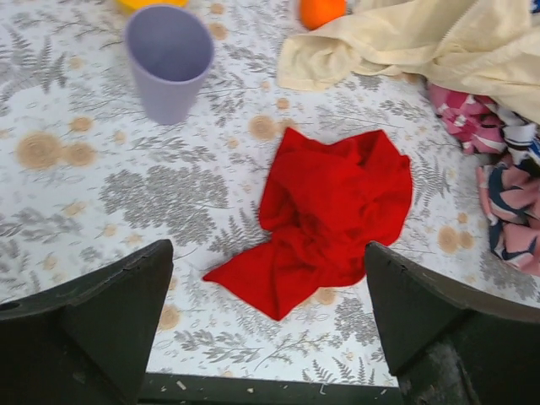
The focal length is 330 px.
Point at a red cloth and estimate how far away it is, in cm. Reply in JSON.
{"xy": [329, 211], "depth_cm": 39.0}
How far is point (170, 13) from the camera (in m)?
0.326
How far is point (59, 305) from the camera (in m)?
0.074
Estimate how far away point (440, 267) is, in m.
0.540
